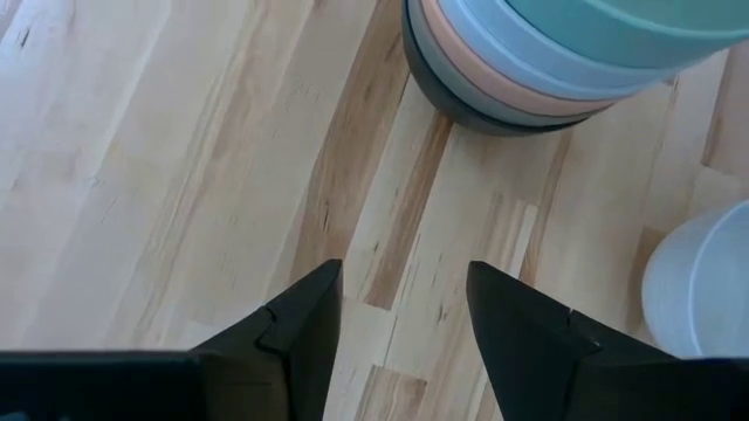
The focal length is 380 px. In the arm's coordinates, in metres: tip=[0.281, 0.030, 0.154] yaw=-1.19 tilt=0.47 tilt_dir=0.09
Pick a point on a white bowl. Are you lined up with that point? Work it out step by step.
White bowl: at (674, 305)
Going straight down, the gripper lands at: (358, 263)
Error right in the image ≈ 0.201 m
Error up in the image ≈ -0.027 m
Image right, in the arm's axes = (cos(yaw), sin(yaw)) = (cos(-1.19), sin(-1.19)) = (0.372, -0.928)
Image up, in the arm's axes = (-sin(yaw), cos(yaw)) = (0.928, 0.372)
Move = error right · image right + error up · image up = 0.201 · (0.372, -0.928) + (-0.027) · (0.928, 0.372) = (0.050, -0.197) m
Goal = tip + move = (0.281, 0.030) + (0.050, -0.197) = (0.331, -0.167) m
Length of the move = √(0.050² + (-0.197)²) = 0.203 m
Lined up (within 0.02 m)? 0.203 ≥ 0.02, so no
